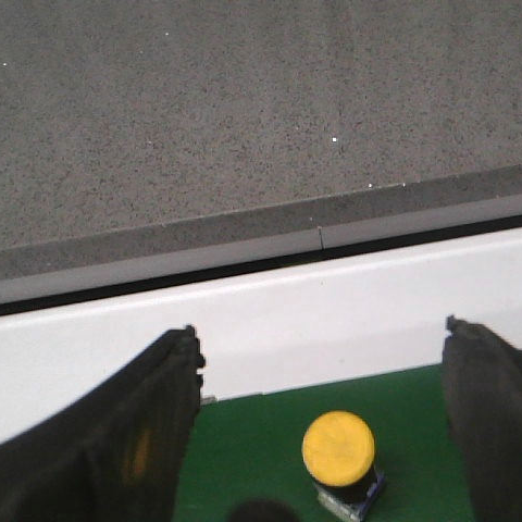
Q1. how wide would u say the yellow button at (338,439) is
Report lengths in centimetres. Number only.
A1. 3.7

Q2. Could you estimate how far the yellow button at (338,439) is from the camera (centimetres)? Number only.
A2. 28.0

